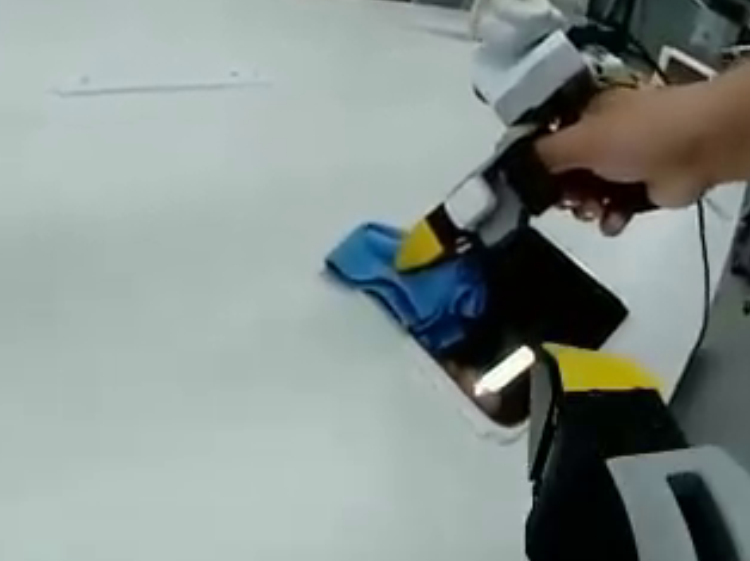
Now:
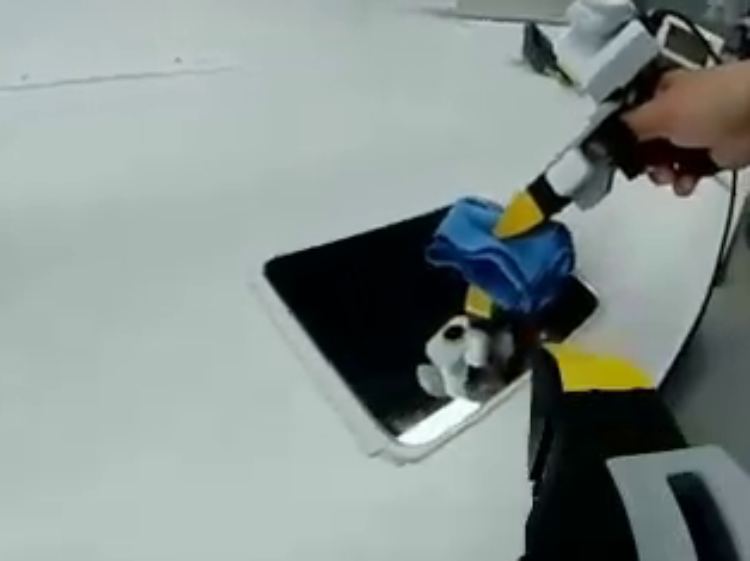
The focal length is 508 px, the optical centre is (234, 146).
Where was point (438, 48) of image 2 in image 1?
[458, 71]
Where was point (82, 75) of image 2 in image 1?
[137, 82]
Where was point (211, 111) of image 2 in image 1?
[272, 126]
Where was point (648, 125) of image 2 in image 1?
moved
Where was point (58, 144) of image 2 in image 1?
[133, 154]
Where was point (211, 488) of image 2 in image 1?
[356, 482]
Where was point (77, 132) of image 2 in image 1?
[149, 142]
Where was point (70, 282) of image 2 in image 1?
[184, 297]
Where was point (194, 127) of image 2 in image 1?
[261, 142]
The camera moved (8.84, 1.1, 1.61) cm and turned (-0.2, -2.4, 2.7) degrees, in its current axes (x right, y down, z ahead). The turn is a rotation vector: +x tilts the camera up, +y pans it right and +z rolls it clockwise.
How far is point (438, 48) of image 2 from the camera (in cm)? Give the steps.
Same point in image 1: (458, 71)
Lens distortion: too large to triangulate
Estimated depth ≈ 89.0 cm
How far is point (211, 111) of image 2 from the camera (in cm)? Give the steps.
Same point in image 1: (272, 126)
Lens distortion: small
With the camera's turn undone = (272, 126) rotated by (0.2, 2.4, -2.7) degrees = (292, 122)
Shift in x = 292 − 211 = 81 px
Pixels from centre = 292 − 234 = 58 px
Depth = (focal length × move right − pixels from centre × move ahead) / shift = (508 × 8.84 − 58 × 1.61) / 81 = (4490.72 − 93.38) / 81 = 4397.34 / 81 = 54.3 cm
